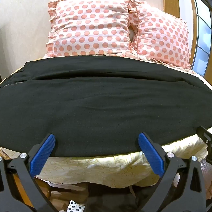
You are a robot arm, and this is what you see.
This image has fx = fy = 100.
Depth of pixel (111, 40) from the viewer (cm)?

40.7 cm.

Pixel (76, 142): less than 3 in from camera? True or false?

False.

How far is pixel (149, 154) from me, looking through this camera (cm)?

7.9 cm.

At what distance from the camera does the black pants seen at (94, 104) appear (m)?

0.140 m.

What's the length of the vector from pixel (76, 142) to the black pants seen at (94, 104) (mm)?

61 mm.

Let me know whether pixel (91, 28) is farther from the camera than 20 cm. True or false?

True.

